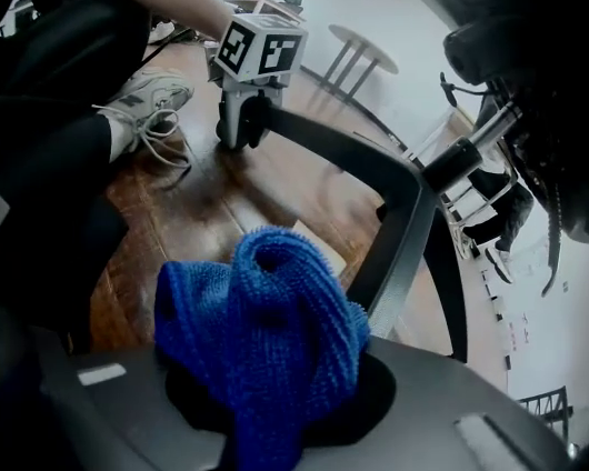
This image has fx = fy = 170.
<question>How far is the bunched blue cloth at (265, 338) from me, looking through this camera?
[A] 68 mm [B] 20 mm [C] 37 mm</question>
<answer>[A]</answer>
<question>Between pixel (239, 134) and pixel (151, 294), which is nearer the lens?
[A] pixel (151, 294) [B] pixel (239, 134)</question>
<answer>[A]</answer>
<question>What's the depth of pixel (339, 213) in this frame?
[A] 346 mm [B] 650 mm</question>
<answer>[A]</answer>
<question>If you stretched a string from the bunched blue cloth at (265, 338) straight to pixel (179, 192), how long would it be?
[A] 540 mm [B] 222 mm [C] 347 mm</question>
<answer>[B]</answer>
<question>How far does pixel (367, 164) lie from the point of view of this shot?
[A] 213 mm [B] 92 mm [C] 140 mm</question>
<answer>[A]</answer>
